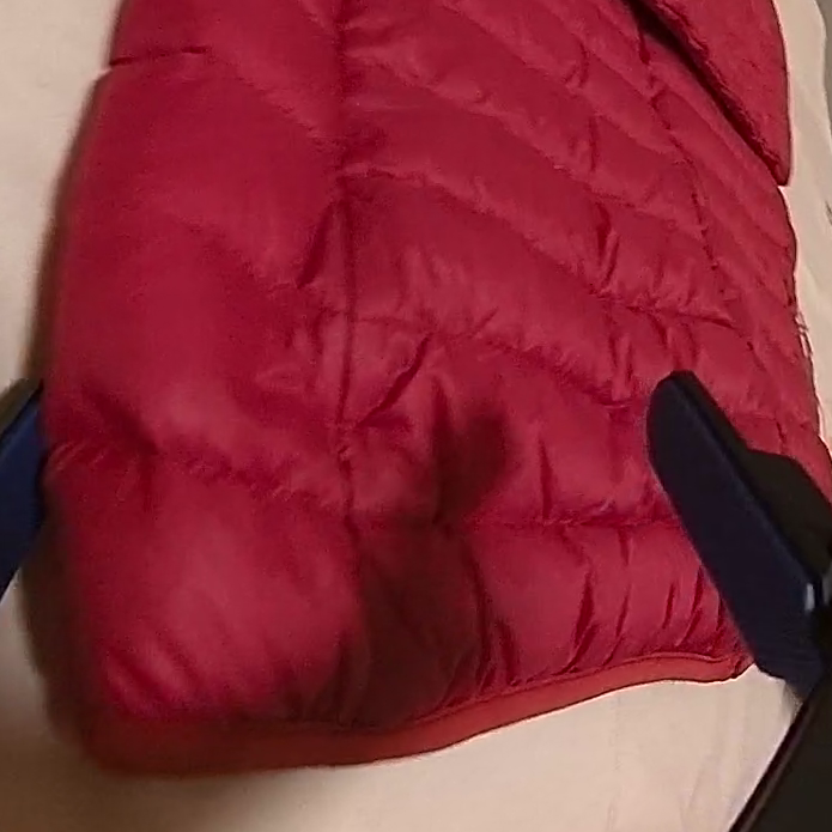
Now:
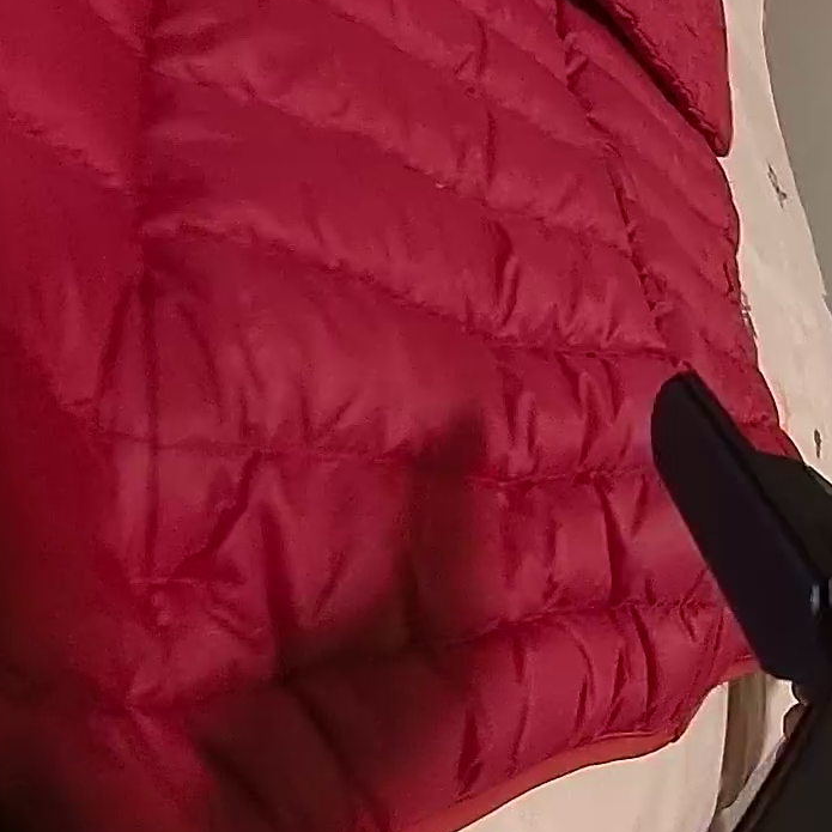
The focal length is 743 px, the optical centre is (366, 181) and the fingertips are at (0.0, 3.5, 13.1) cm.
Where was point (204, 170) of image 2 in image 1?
[385, 131]
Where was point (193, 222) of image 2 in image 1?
[379, 167]
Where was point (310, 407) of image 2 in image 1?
[470, 308]
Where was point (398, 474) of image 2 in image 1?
[533, 371]
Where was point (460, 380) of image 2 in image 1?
[577, 313]
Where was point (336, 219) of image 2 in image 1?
[484, 179]
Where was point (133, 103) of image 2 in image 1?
[332, 79]
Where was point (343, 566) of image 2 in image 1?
[493, 433]
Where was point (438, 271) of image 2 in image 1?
[558, 231]
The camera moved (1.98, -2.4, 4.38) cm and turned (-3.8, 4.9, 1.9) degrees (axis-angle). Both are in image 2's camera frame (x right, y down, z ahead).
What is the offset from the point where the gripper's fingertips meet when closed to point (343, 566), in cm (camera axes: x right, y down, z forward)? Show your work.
Same point in image 1: (493, 433)
Lens distortion: too large to triangulate
Depth by eye ~ 10.4 cm
Right of the camera ~ -0.4 cm
Down from the camera ~ 6.0 cm
Offset = (right, down, depth) - fingertips = (-0.4, 6.0, 10.4) - (0.0, 3.5, 13.1) = (-0.4, 2.5, -2.7) cm
Between the fingers? maybe
